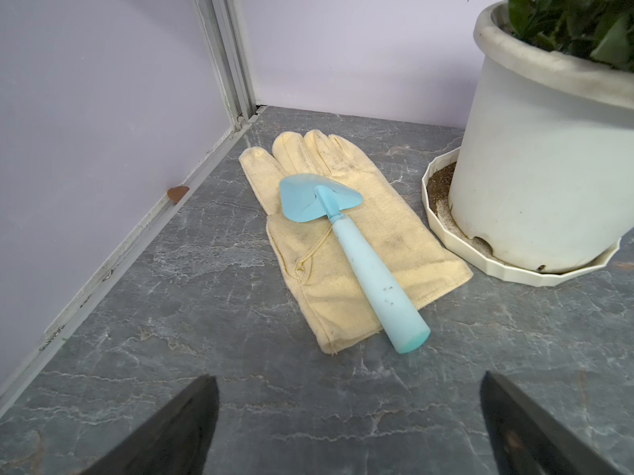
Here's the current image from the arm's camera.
How far should the hand move laterally to line up with the white pot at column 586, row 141 in mm? -> right by 125mm
Up-down offset from the TCP line to the white pot, per the wrist camera in mm? -> up by 66mm
In gripper-forward terms, how far away is the white pot from the tips in mm? -> 84mm
